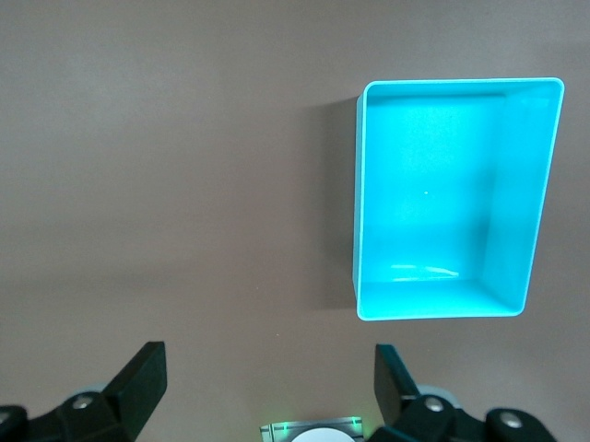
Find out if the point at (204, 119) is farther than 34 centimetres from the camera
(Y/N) Y
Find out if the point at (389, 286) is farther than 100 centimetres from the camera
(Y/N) N
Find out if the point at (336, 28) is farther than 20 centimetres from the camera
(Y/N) Y
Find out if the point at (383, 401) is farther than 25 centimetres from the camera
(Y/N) N
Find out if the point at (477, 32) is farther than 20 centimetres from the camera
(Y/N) Y
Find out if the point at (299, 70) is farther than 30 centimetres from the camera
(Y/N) Y
